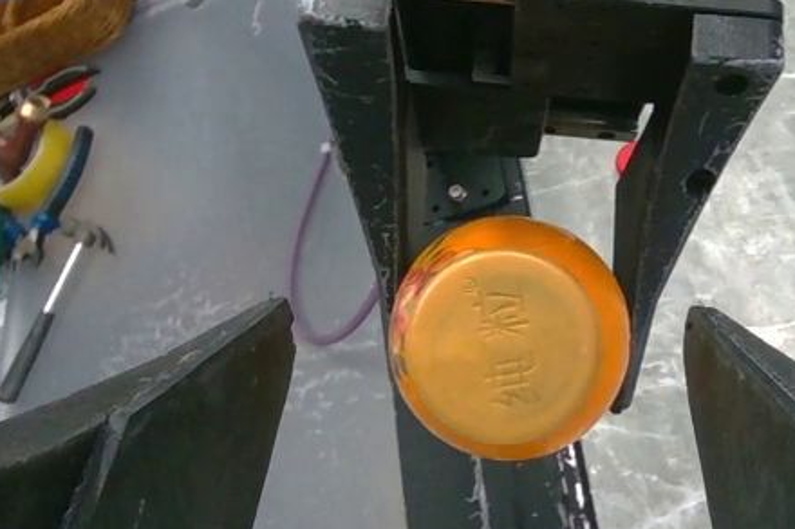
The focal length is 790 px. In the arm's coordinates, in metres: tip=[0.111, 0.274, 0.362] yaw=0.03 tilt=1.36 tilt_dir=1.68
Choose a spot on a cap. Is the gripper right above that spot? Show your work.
Cap: pixel (510, 336)
Spot straight below the gripper: (492, 329)
Error right in the image: about 0.003 m
Error up in the image: about -0.001 m
Image right, in the arm's axes = (cos(yaw), sin(yaw)) = (cos(0.03), sin(0.03)) = (1.000, 0.030)
Image up, in the arm's axes = (-sin(yaw), cos(yaw)) = (-0.030, 1.000)
Move = error right * image right + error up * image up = 0.003 * (1.000, 0.030) + (-0.001) * (-0.030, 1.000) = (0.003, -0.001) m
Target = tip + move = (0.111, 0.274) + (0.003, -0.001) = (0.114, 0.273) m
Length of the move = sqrt(0.003^2 + (-0.001)^2) = 0.003 m
Lined up (within 0.02 m)? 0.003 < 0.02, so yes
